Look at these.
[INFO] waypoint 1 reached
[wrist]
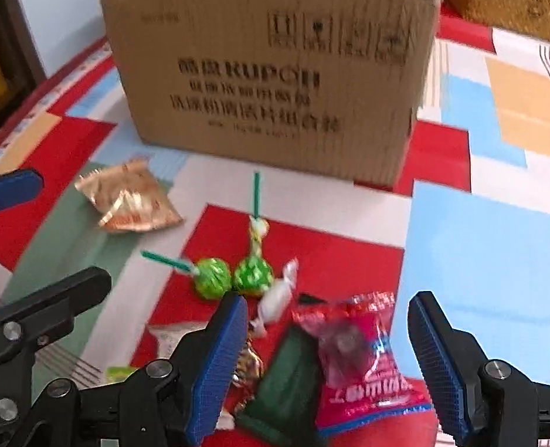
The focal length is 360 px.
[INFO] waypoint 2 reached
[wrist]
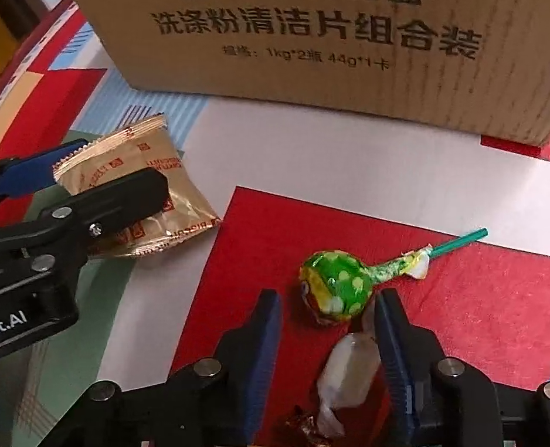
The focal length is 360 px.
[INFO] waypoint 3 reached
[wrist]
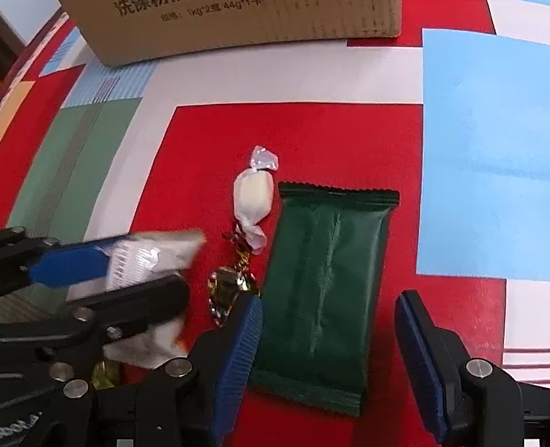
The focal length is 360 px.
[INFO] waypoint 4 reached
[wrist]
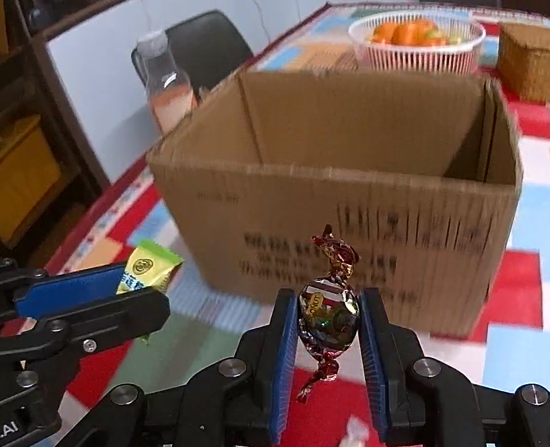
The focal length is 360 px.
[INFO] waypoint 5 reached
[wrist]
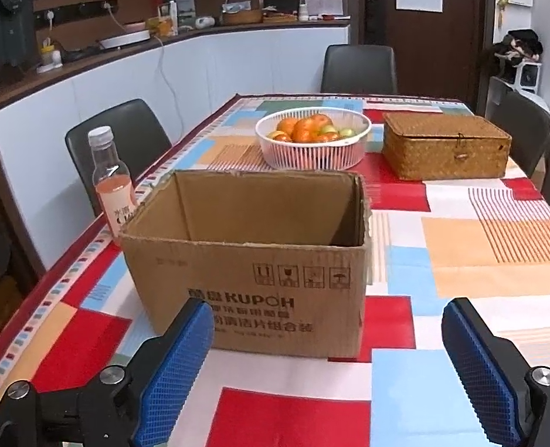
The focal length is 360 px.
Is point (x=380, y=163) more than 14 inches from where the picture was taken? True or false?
True.
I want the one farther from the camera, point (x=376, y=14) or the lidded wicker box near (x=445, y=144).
Point (x=376, y=14).
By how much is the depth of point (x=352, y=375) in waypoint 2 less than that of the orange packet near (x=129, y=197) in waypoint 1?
4.8 inches.
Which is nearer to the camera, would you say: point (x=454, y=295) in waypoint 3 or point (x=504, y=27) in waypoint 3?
Point (x=454, y=295) in waypoint 3.
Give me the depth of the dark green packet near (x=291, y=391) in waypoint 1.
About 7.2 inches.
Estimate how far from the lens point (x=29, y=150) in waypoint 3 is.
About 10.5 inches.
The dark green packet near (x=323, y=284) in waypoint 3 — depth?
About 5.5 inches.
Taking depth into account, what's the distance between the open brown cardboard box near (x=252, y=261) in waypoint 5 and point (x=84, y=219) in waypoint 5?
About 46.0 inches.
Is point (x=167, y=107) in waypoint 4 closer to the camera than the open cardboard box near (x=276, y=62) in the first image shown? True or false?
False.
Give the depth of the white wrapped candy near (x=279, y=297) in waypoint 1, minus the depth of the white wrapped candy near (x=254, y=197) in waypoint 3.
1.8 inches.
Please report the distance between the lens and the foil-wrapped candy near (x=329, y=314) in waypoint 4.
About 4.4 inches.
